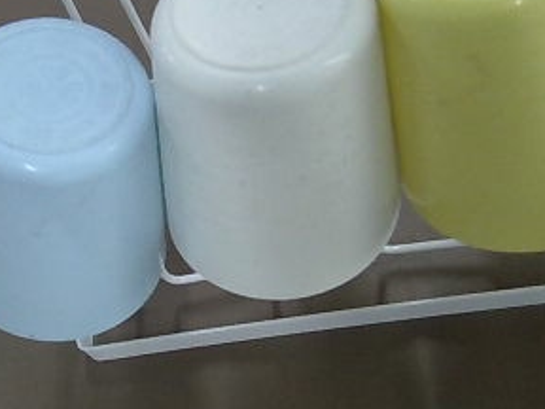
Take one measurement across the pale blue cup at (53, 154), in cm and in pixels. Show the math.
Actual span ≈ 9.9 cm
Endpoints: (53, 19), (53, 339)
Span in the image = 339 - 19 = 320 px
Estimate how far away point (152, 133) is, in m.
0.238
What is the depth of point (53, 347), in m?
0.389
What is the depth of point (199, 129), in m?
0.221
